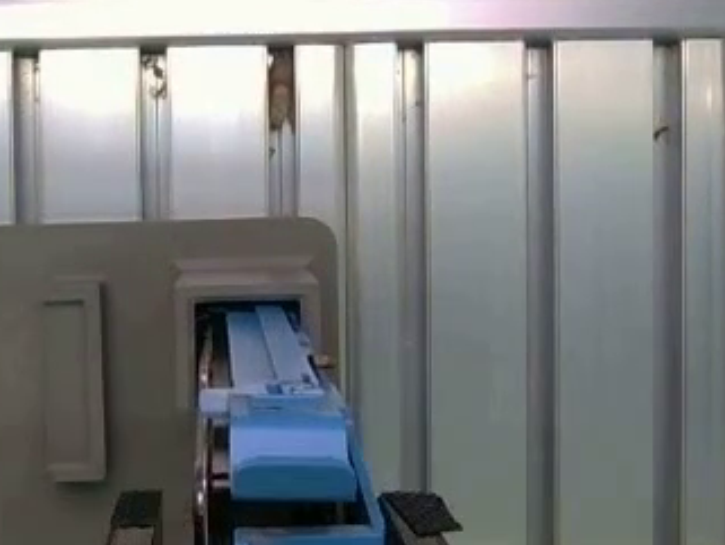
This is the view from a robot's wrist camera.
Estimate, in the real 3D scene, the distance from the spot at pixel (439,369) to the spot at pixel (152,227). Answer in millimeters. about 101 millimeters
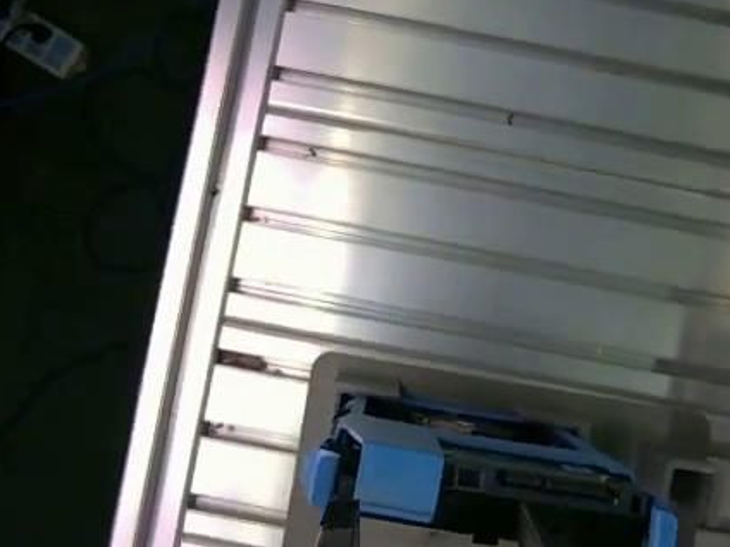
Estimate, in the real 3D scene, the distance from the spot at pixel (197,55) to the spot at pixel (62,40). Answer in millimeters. about 238 millimeters
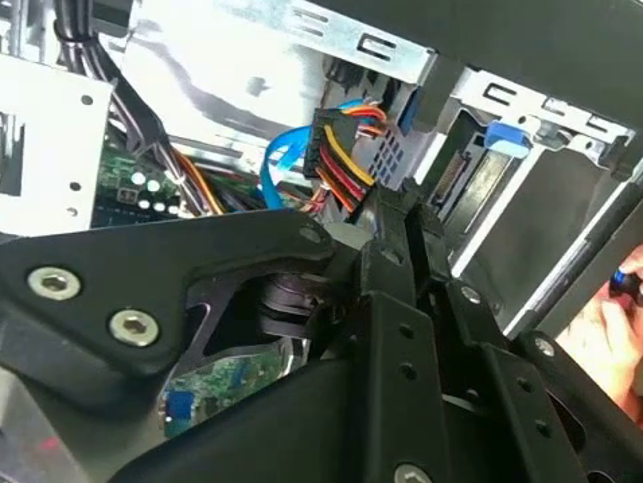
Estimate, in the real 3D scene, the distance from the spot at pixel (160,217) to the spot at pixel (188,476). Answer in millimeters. about 313 millimeters
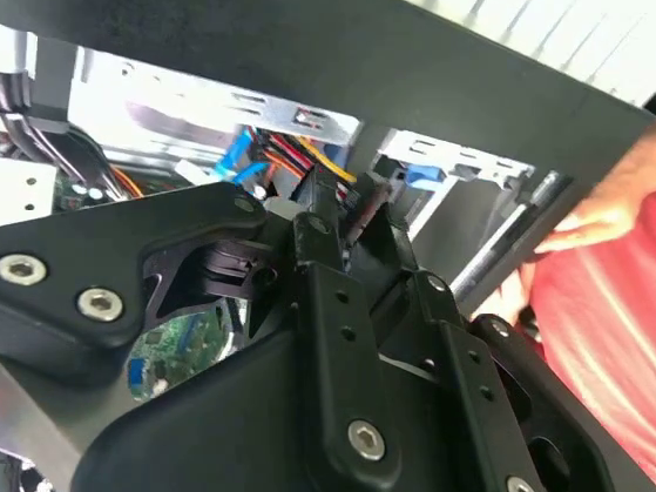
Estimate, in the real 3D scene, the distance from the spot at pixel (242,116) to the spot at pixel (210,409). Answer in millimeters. about 94 millimeters
